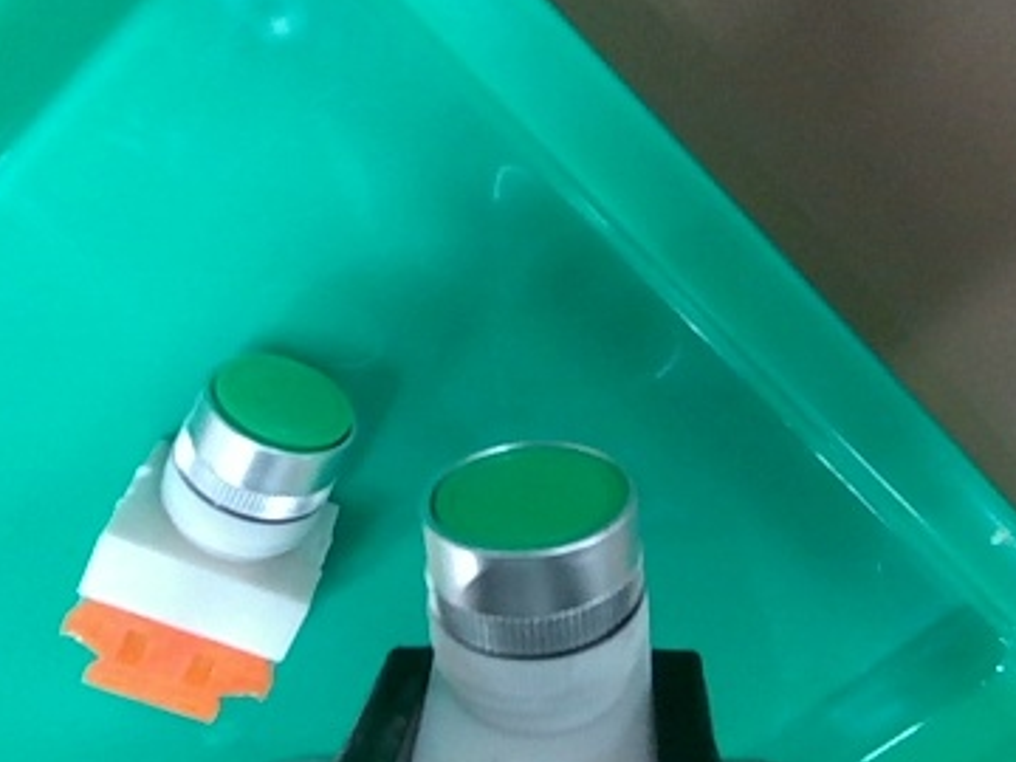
Please say whether the green button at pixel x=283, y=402 is too wide for gripper fingers that open to 0.04 m.
No.
Imagine sliding the green button at pixel x=283, y=402 to where the green tray at pixel x=184, y=83 is: how far left/right, up/down and forward/back does it go, by the camera's axes?
Left by 0.013 m / up by 0.053 m / back by 0.012 m.
